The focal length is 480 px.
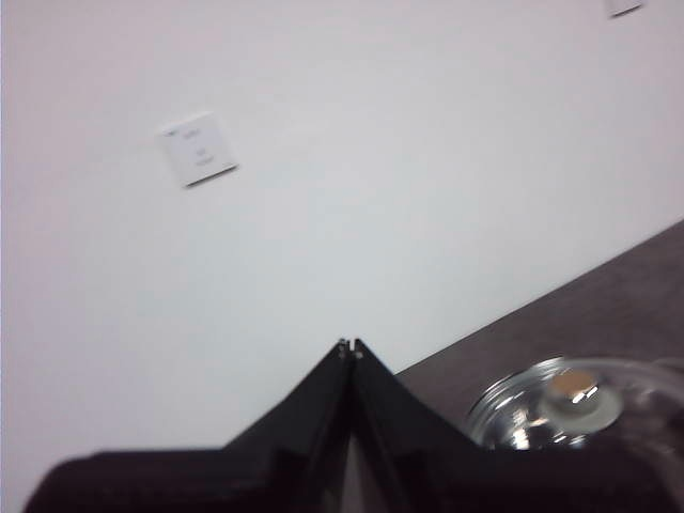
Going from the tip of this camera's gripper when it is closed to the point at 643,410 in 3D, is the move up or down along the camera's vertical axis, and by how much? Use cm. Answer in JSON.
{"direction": "down", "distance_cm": 13.6}

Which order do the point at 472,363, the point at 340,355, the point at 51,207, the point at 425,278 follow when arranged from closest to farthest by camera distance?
1. the point at 340,355
2. the point at 51,207
3. the point at 472,363
4. the point at 425,278

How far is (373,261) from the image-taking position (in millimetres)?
877

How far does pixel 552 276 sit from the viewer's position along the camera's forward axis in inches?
38.13

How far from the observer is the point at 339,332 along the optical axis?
0.88 m

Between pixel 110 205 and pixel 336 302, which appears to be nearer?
pixel 110 205

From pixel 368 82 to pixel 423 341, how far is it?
482mm

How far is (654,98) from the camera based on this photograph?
37.86 inches

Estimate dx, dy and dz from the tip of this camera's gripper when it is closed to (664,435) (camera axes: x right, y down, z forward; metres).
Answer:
(0.320, 0.155, 0.361)

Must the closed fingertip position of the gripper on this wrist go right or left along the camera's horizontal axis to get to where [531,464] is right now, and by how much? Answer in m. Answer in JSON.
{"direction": "right", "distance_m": 0.021}

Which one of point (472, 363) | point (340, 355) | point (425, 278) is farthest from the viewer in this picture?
point (425, 278)

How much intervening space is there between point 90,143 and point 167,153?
0.352 feet

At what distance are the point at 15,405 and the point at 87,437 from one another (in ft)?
0.39

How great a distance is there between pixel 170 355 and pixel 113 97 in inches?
16.26

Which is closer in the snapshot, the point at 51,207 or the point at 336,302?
the point at 51,207

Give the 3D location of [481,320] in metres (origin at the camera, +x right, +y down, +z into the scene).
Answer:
(0.257, 0.124, 0.949)

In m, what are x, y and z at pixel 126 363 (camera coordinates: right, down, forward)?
(-0.363, 0.174, 0.793)

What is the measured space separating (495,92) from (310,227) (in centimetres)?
41.7

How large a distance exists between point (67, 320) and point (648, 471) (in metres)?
0.85

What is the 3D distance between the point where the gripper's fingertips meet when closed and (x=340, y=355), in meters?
0.01

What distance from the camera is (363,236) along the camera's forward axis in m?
0.86

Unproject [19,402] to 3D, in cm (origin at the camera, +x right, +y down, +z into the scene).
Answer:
(-51.6, 22.8, 76.1)

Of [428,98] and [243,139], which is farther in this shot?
[428,98]

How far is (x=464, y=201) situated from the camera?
902 mm

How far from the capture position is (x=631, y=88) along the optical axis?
0.95 meters

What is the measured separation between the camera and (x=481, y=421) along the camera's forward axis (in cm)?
52.0

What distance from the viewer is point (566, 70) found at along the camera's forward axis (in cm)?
91.1
